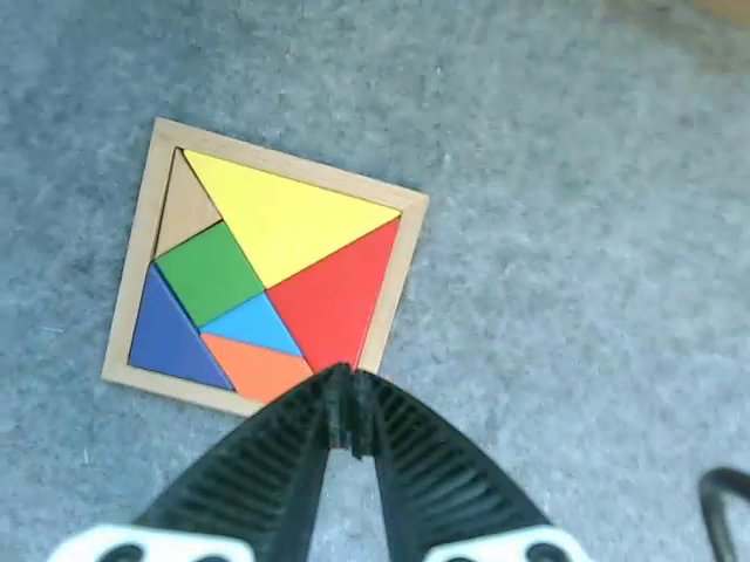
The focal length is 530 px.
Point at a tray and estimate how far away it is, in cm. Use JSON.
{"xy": [400, 262], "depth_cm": 23.4}
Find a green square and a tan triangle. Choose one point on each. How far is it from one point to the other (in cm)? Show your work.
Green square: at (209, 272), depth ≈ 23.1 cm
Tan triangle: at (184, 210), depth ≈ 22.9 cm
Difference across the image ≈ 2.8 cm
Depth difference = 23.1 - 22.9 = 0.2 cm
Total distance = √(difference across the image² + depth difference²) = √(2.8² + 0.2²) = 2.8 cm
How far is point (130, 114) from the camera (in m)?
0.229
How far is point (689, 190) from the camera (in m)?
0.242
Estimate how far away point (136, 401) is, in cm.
24.9
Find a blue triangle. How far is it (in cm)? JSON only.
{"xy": [171, 338], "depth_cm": 23.6}
